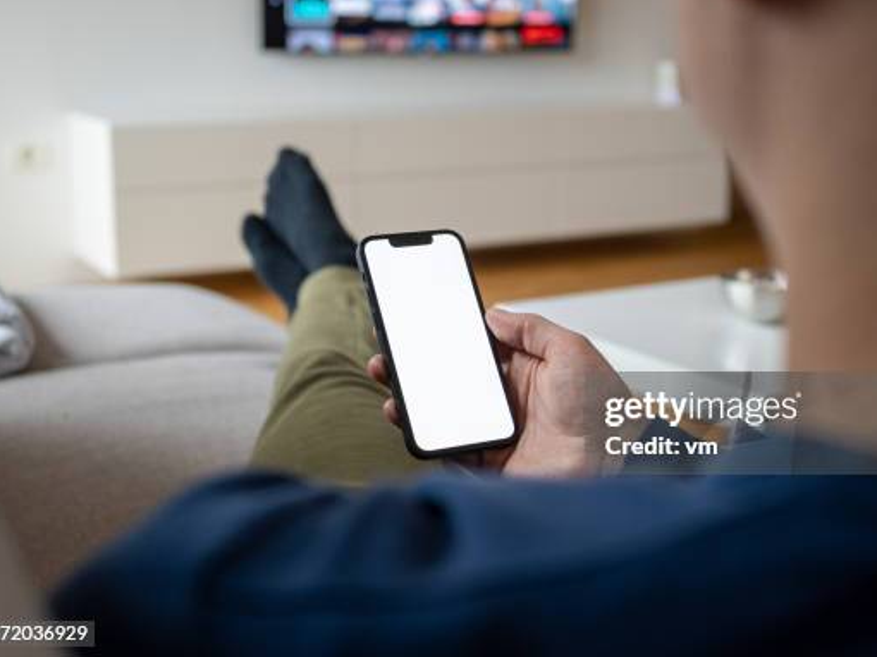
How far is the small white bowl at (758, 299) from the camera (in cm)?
213.5
